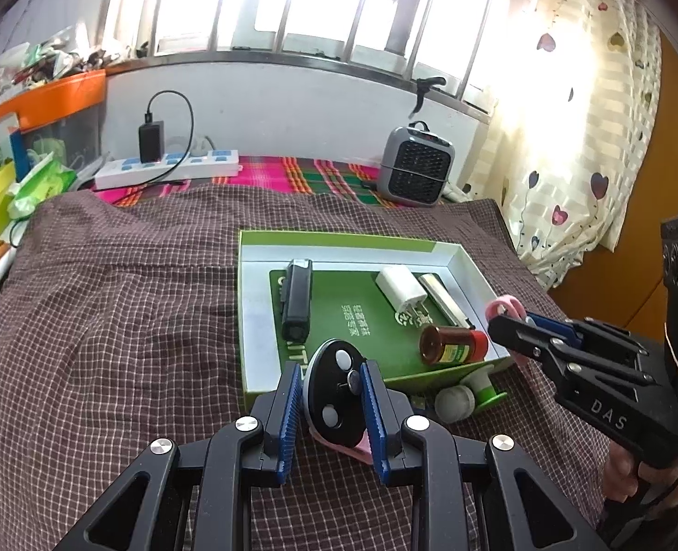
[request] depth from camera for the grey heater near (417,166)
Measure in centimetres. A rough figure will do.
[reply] 42
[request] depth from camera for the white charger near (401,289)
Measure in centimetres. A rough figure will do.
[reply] 25
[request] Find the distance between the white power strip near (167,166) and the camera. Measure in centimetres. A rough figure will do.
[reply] 36
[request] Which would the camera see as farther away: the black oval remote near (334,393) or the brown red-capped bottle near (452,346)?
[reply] brown red-capped bottle
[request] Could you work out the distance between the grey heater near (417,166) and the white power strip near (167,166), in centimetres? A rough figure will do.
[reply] 39
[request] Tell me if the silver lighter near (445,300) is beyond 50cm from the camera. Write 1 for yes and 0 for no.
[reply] 0
